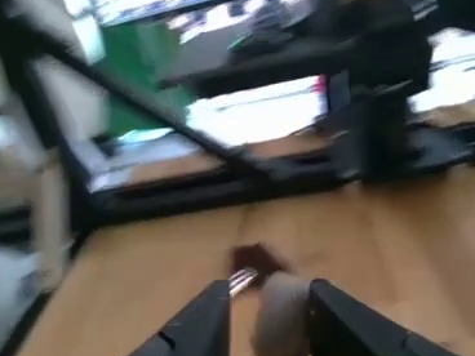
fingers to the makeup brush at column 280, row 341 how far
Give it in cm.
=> I'd put it at 1.2 centimeters.
